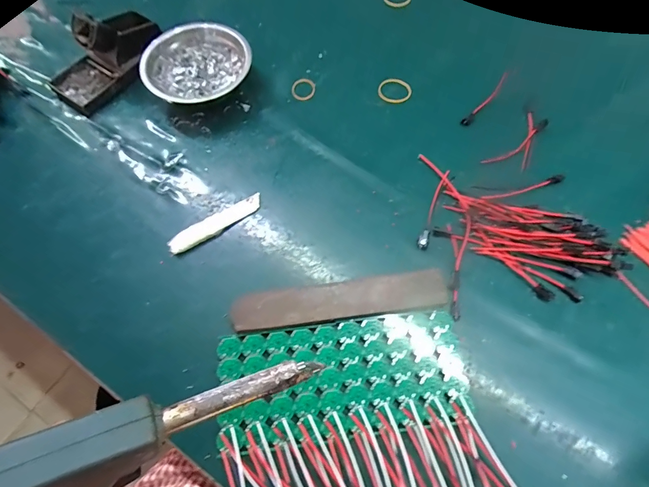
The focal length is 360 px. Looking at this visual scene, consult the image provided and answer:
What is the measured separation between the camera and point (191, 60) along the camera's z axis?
0.455 meters

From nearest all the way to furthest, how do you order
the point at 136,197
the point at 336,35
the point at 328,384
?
the point at 328,384, the point at 136,197, the point at 336,35

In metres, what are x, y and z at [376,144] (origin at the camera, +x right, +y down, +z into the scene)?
(0.061, -0.116, 0.424)

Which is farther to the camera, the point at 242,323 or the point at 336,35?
the point at 336,35

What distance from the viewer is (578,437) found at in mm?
306

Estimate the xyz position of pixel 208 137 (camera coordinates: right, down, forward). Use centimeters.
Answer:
(-14.0, -12.8, 43.3)

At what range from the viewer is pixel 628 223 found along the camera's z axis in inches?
15.12

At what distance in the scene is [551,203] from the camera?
15.39 inches

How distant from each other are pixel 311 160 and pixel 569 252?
0.284 meters

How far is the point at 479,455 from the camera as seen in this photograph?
29.4cm

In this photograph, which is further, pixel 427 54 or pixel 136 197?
pixel 427 54

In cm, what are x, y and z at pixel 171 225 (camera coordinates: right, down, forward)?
(-16.1, -1.9, 37.8)

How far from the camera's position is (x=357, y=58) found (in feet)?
1.558

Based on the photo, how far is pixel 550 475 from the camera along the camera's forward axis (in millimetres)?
294

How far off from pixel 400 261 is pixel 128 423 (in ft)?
0.891

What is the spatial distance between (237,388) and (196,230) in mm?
212

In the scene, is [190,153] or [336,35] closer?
[190,153]

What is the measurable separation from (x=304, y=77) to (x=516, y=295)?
14.05 inches

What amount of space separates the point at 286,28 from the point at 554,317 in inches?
19.32

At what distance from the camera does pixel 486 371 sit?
33.0 cm

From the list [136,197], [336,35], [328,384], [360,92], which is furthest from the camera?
[336,35]

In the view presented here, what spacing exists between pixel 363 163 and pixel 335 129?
0.187 ft

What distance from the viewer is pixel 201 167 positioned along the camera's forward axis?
414mm
